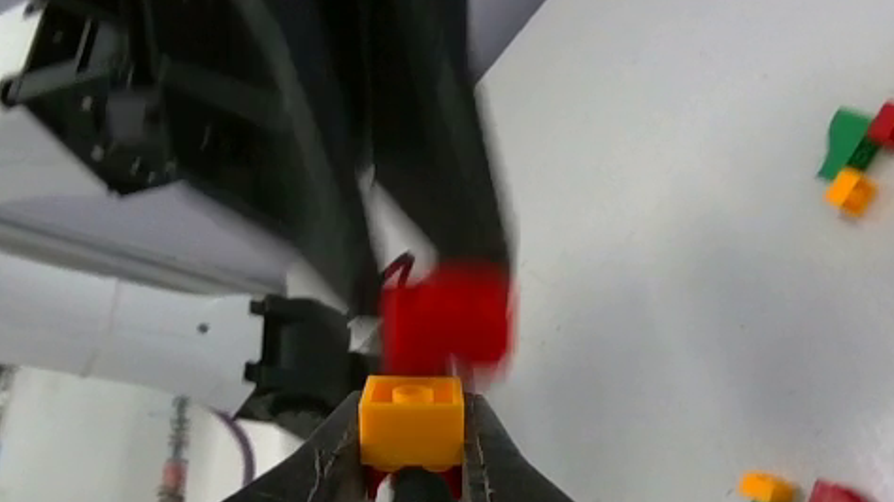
object width the orange-yellow brick at (412, 418)	1.6 cm
true distance the blurred red brick at (446, 321) to the orange-yellow brick at (412, 418)	1.9 cm
